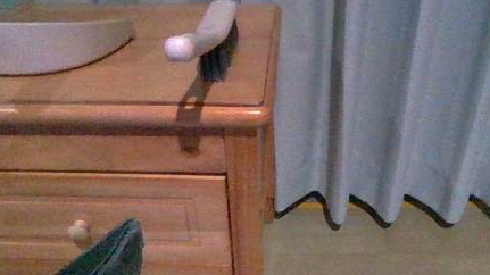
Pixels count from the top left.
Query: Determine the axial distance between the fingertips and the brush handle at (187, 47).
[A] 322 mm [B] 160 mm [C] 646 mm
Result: [A]
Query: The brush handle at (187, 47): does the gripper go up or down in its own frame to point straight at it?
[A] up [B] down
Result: [B]
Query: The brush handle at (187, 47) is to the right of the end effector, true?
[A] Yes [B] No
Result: [B]
